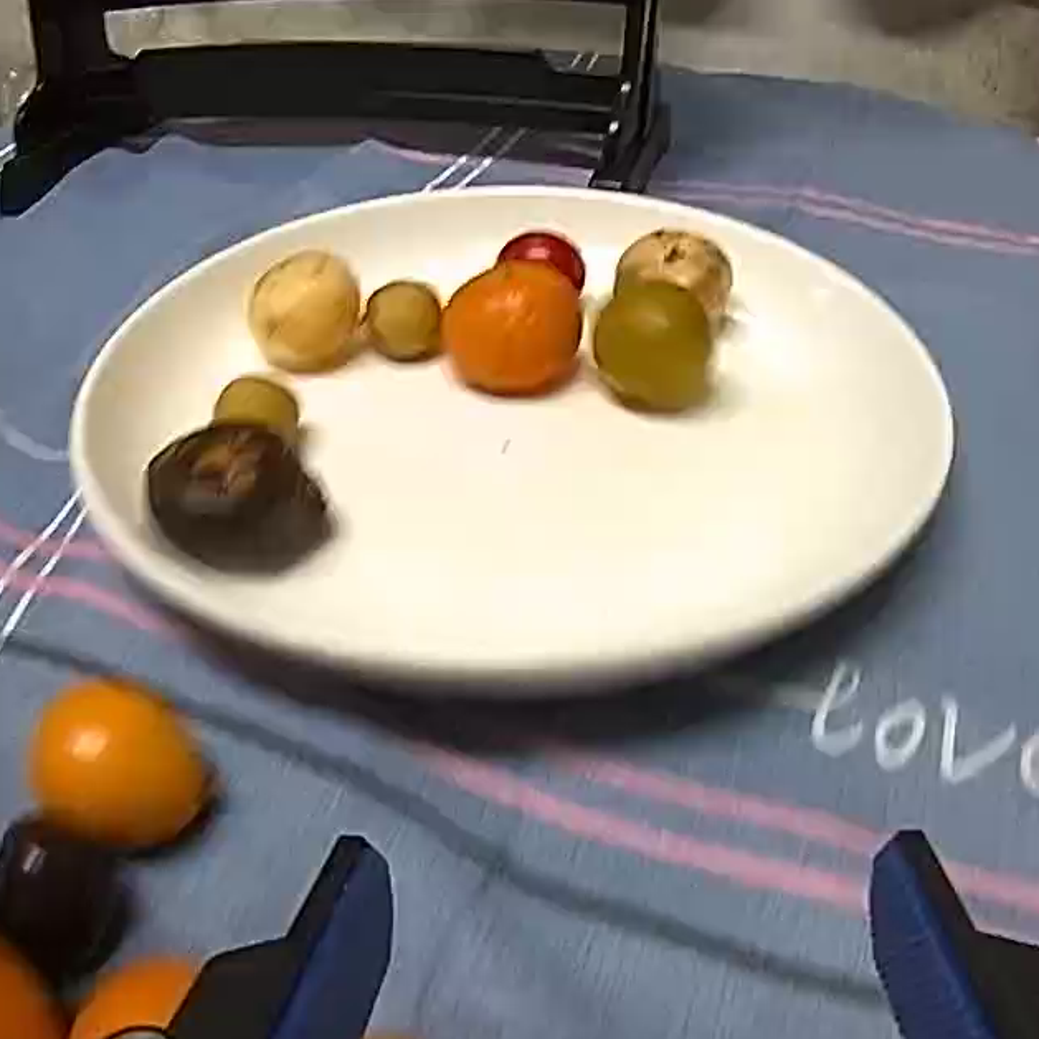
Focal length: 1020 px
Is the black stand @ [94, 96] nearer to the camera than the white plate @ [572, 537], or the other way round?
The white plate
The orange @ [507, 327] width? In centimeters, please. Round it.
Roughly 4 cm
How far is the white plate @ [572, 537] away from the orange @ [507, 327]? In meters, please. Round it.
Roughly 0.08 m
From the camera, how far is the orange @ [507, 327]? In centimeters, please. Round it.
Roughly 30 cm
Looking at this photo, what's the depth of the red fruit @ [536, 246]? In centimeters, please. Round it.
Roughly 34 cm
